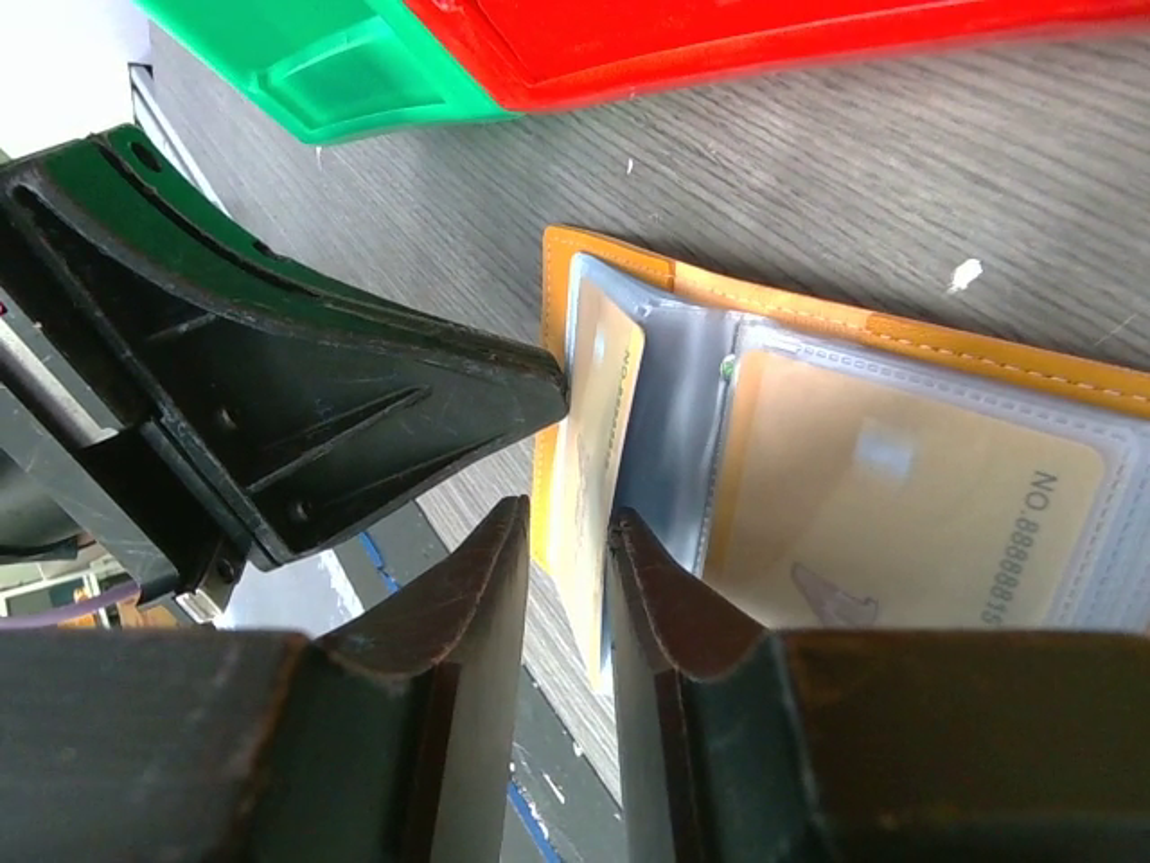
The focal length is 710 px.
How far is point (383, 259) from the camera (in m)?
0.274
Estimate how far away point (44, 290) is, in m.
0.128
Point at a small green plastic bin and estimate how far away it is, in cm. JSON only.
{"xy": [342, 71], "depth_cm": 17.6}
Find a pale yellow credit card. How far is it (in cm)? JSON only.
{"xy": [875, 504], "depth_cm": 11.8}
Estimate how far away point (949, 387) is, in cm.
10.7
